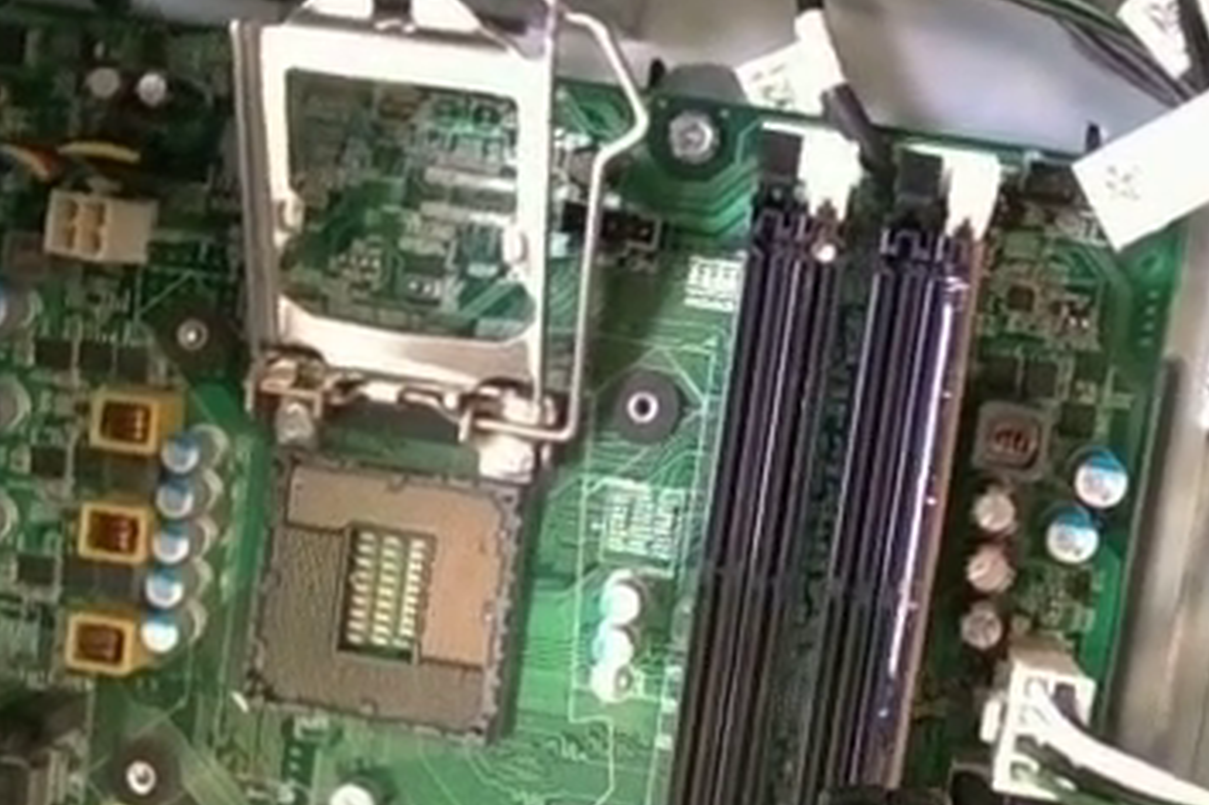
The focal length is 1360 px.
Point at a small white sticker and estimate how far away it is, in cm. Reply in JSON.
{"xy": [1190, 155], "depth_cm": 18.2}
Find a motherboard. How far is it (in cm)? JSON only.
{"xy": [316, 515], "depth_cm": 21.9}
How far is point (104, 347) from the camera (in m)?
0.220
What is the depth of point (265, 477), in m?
0.221
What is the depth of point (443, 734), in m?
0.220
